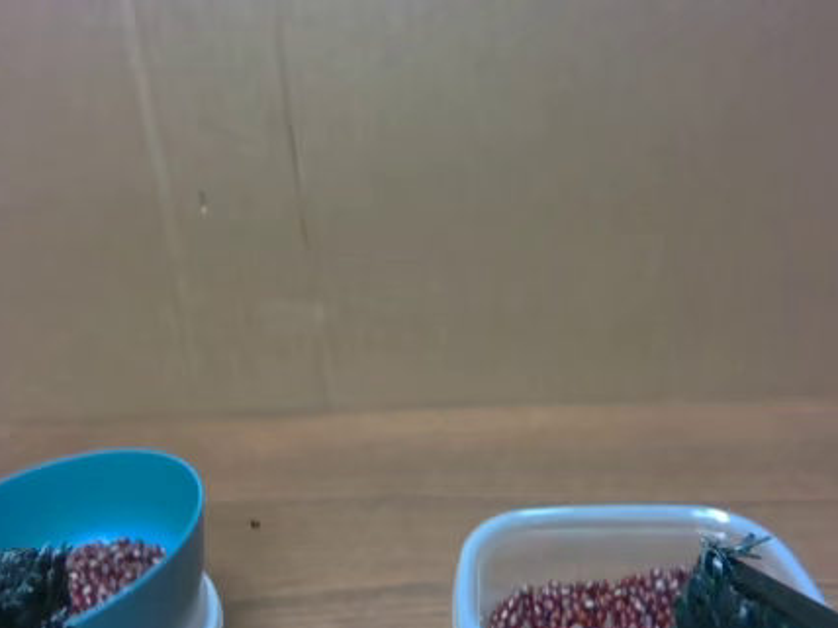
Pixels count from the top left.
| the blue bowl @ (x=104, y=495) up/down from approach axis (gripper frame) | down by 18.7 centimetres |
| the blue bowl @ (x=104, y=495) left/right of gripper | left |
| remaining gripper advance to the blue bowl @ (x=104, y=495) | 26.2 centimetres |
